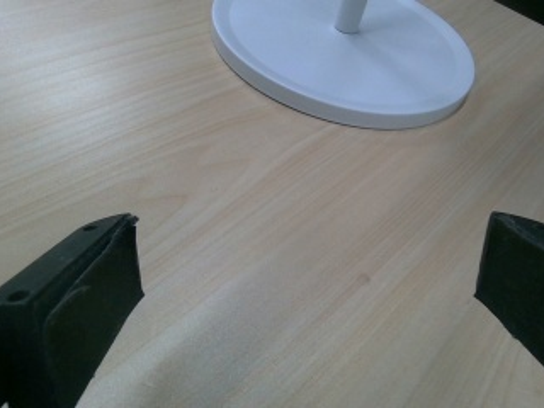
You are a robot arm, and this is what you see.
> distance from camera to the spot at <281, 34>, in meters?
approx. 0.268 m
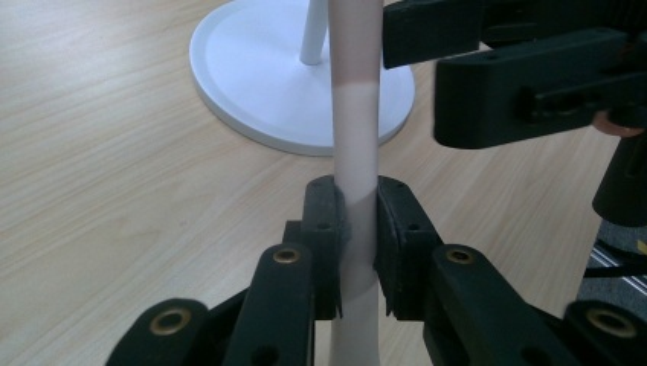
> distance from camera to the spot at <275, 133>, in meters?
approx. 0.250 m
